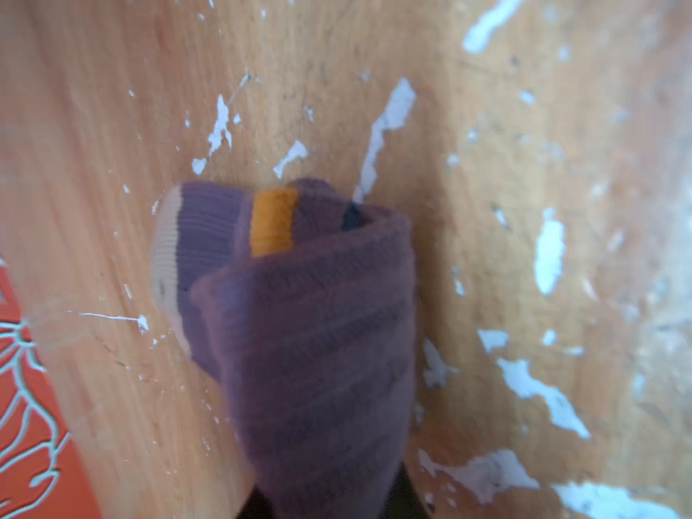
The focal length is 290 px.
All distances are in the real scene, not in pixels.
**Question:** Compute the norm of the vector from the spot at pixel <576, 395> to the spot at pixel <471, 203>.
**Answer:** 4.7 centimeters

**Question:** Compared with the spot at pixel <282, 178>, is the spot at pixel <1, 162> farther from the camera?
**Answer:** yes

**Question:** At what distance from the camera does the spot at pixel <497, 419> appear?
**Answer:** 8.1 centimeters

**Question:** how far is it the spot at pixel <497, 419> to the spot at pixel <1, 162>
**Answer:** 40.6 centimeters

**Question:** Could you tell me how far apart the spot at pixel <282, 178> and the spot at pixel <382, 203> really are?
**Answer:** 3.5 centimeters

